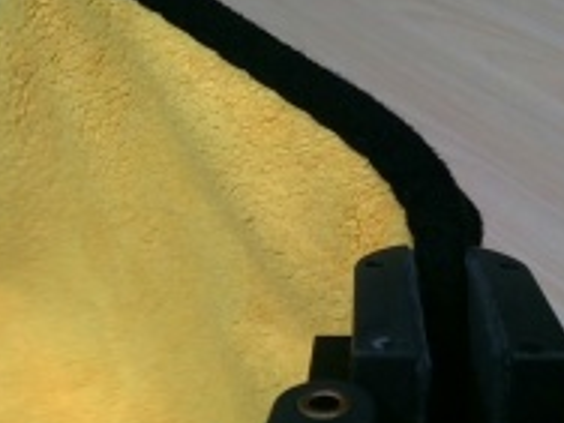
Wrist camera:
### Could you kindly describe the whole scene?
A soft, fluffy yellow cloth with a black border covers much of the view. Beyond it is a pale surface with a faint wood-like grain. The dark jaws of a gripper are at the lower right, on either side of the border.

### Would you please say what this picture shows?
It shows a dark gripper at the black border of a fluffy yellow cloth lying on a pale surface.

### camera distance: the yellow cloth at (112, 283) less than the spot at pixel (217, 61)? Return a boolean.
False

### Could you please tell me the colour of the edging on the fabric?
Black.

